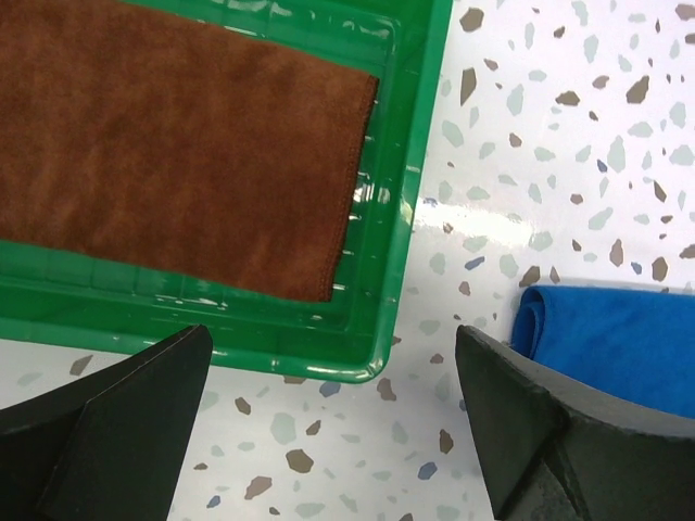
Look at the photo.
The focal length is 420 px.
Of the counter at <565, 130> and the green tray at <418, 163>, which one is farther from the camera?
counter
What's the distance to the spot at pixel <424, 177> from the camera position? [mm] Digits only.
298
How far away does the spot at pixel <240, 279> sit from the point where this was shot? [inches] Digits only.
10.6
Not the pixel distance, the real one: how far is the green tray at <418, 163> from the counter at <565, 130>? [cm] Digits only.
15.0
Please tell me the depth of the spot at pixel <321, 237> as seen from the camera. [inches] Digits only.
10.5
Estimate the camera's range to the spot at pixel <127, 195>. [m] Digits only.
0.253
